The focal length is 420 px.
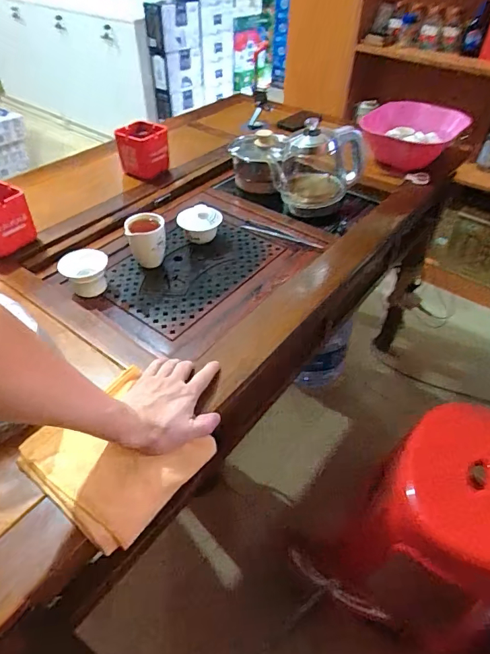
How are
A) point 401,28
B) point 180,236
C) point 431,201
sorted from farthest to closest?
point 401,28 > point 431,201 > point 180,236

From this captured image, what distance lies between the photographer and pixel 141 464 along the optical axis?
18.66 inches

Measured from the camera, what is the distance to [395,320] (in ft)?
5.642

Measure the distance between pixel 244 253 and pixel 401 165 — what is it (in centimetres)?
50.5

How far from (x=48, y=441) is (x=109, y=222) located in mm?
558

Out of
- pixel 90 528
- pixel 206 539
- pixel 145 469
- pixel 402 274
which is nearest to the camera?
pixel 90 528

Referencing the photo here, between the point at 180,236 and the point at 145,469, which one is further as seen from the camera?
the point at 180,236

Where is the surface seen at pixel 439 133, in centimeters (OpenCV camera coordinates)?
(51.6, -51.3, 112.4)

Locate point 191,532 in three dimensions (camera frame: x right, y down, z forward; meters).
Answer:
(-0.150, 0.576, 1.192)

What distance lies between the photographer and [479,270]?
1944 millimetres

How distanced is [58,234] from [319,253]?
53.0 centimetres

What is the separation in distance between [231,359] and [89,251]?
0.352 meters

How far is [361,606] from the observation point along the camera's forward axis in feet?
2.894

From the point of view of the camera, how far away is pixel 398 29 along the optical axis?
1.720 m

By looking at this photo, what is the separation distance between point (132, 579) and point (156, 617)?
4.24 inches

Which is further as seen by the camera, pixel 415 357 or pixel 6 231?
pixel 415 357

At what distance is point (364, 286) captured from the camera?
973 mm

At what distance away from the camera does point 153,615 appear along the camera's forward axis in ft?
3.504

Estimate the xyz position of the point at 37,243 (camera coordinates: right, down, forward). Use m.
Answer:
(-0.394, -0.159, 0.805)

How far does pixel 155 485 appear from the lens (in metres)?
0.473

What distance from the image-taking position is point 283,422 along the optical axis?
4.617 ft

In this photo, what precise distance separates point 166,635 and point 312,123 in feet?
4.077

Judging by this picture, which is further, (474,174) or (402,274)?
(474,174)
